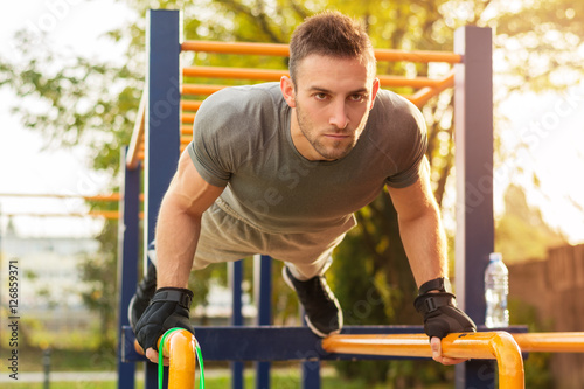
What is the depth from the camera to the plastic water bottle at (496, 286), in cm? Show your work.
Opposite edges: (496, 252), (497, 328)
Physical size across the line of sight: about 28.5 cm
Size in the image = sqrt((497 - 496)^2 + (328 - 252)^2) = 76 px
Focal length: about 760 px
Distance from the camera = focal length * physical size / size in the image = 760 * 28.5 / 76 = 285.0 cm
